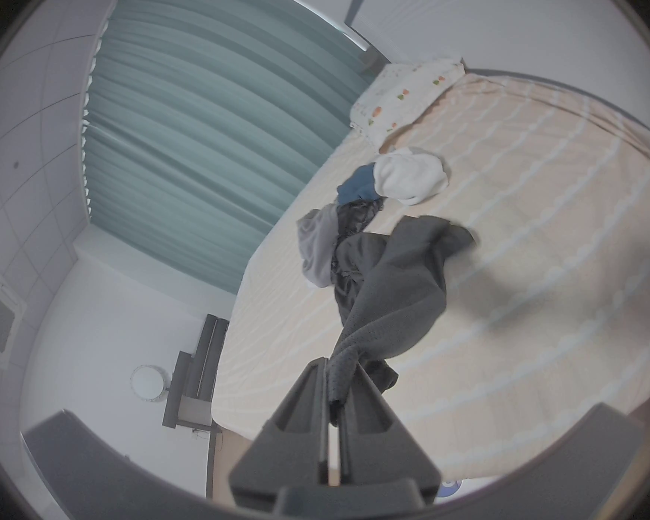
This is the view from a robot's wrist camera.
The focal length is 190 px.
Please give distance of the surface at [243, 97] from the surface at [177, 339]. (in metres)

It's about 3.043 metres.

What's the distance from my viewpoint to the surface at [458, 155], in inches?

Looks like 13.3 inches.

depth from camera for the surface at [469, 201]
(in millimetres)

287 millimetres, roughly.

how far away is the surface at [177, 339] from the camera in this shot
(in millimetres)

Looks like 2277 millimetres.

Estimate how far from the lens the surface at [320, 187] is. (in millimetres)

About 1020 millimetres from the camera.

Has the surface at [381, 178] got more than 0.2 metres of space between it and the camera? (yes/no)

yes

